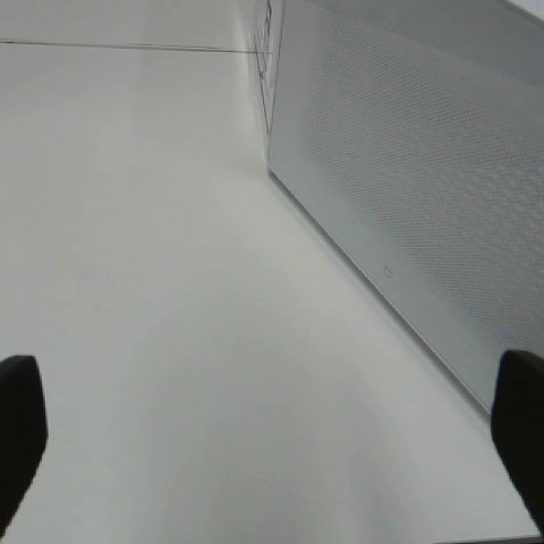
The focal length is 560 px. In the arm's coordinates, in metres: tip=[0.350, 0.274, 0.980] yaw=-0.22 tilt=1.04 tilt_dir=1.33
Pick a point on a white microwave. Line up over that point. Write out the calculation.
White microwave: at (452, 138)
Spot straight below the gripper: below the image
Error right in the image ≈ 0.110 m
Error up in the image ≈ 0.199 m
Image right, in the arm's axes = (cos(yaw), sin(yaw)) = (cos(-0.22), sin(-0.22)) = (0.976, -0.218)
Image up, in the arm's axes = (-sin(yaw), cos(yaw)) = (0.218, 0.976)
Move = error right * image right + error up * image up = 0.110 * (0.976, -0.218) + 0.199 * (0.218, 0.976) = (0.151, 0.170) m
New position = tip + move = (0.350, 0.274) + (0.151, 0.170) = (0.501, 0.444) m
Length of the move = sqrt(0.151^2 + 0.170^2) = 0.227 m
Lined up already (within 0.02 m)? 0.227 >= 0.02, so no
